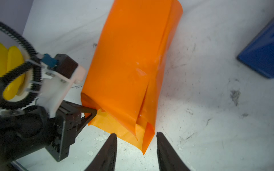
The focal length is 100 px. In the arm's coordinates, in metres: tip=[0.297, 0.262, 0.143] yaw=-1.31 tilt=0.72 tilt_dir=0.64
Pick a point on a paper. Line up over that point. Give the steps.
Paper: pixel (126, 59)
Going straight down, the gripper lands at: (145, 124)
Offset right in the picture ≈ -0.029 m
Offset up in the picture ≈ 0.099 m
Picture right, in the arm's axes = (cos(yaw), sin(yaw)) = (cos(-1.31), sin(-1.31)) = (0.258, -0.966)
Picture up, in the arm's axes = (-sin(yaw), cos(yaw)) = (0.966, 0.258)
Move = offset right · picture right + offset up · picture up = -0.029 · (0.258, -0.966) + 0.099 · (0.966, 0.258) = (0.088, 0.054) m
New position = tip + move = (0.297, 0.262) + (0.088, 0.054) = (0.385, 0.316) m
Distance to move = √(0.088² + 0.054²) = 0.103 m
Already lined up (within 0.02 m)? 0.103 ≥ 0.02, so no
